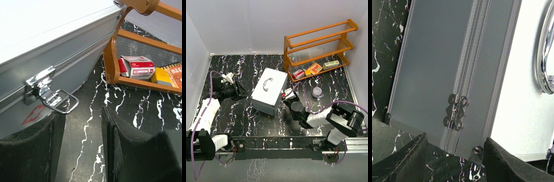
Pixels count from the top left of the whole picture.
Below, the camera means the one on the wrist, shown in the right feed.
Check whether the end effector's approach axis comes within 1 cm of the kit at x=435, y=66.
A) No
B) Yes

A

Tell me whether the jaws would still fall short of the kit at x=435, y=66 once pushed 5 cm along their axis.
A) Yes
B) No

A

